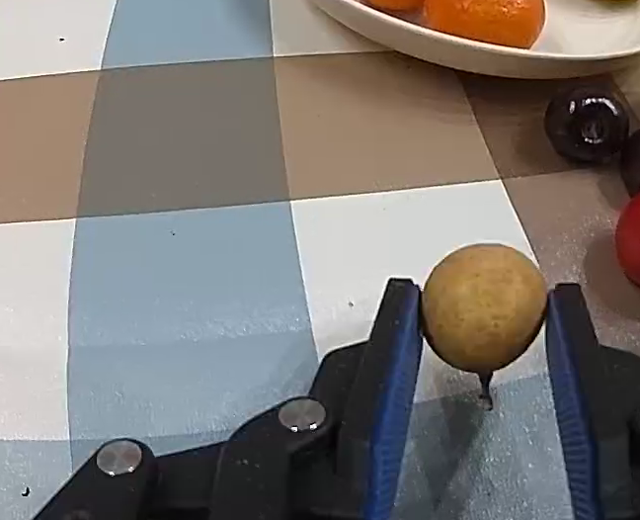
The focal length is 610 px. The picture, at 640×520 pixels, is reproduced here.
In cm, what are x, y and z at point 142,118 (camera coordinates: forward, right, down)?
(19.4, -6.1, -4.4)

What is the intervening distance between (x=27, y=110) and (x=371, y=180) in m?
0.125

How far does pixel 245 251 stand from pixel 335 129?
0.174 feet

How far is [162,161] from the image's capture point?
0.604 feet

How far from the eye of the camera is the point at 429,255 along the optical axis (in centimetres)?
16.8

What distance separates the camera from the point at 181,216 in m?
0.174

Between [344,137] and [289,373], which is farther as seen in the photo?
[344,137]

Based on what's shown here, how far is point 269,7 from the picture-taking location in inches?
8.93

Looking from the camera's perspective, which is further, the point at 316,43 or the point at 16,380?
the point at 316,43

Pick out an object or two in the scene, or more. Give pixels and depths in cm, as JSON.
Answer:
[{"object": "checked tablecloth", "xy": [104, 137], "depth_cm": 18.9}, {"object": "brown longan", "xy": [483, 319], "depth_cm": 11.1}]

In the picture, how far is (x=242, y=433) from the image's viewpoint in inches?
3.34

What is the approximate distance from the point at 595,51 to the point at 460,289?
0.513 feet

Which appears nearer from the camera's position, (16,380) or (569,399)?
(569,399)

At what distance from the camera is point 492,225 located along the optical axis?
0.174 meters

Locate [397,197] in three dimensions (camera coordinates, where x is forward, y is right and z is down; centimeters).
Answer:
(17.9, 2.3, -1.9)

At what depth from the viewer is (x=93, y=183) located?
17.9cm

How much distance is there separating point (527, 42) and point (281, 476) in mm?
168

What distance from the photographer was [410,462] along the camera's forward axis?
5.42 inches
